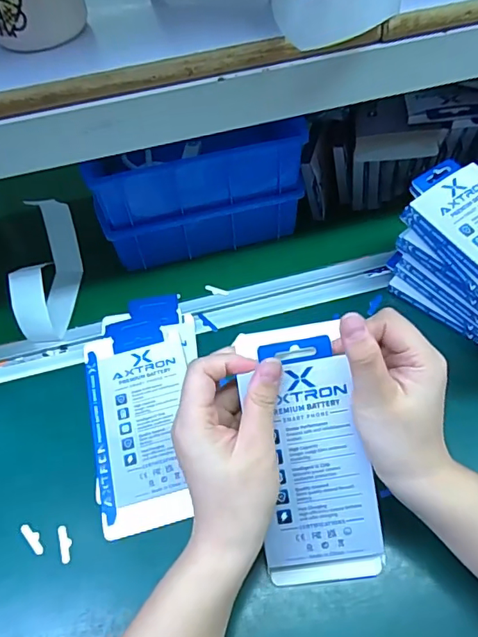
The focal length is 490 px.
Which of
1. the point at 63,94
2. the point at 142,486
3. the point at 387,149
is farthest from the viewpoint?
the point at 387,149

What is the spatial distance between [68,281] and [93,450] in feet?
0.616

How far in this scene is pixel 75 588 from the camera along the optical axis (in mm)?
353

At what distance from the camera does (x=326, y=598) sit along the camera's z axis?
34.1 centimetres

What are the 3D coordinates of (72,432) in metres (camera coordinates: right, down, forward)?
(-0.141, 0.097, 0.417)

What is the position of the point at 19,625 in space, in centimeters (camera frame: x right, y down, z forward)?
(-15.3, 21.4, 34.2)

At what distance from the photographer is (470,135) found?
0.499m

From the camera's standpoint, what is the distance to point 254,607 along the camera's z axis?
0.344 meters

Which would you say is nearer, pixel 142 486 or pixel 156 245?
pixel 142 486

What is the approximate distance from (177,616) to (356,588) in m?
0.138

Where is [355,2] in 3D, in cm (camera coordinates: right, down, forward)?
(6.8, -18.4, 28.6)

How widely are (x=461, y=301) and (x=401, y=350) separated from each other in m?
0.151

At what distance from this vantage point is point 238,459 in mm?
290

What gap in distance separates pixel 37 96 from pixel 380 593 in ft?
1.291

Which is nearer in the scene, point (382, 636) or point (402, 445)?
point (402, 445)

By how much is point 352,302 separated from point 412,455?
0.656 feet

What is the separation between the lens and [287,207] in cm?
48.7

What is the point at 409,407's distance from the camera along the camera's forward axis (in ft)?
0.966

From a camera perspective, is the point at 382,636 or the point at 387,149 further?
the point at 387,149

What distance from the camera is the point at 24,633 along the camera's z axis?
1.114 feet

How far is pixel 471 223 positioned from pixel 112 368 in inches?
12.75

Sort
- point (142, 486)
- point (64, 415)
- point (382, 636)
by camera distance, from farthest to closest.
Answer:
point (64, 415)
point (142, 486)
point (382, 636)

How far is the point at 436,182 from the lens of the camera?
40.7cm
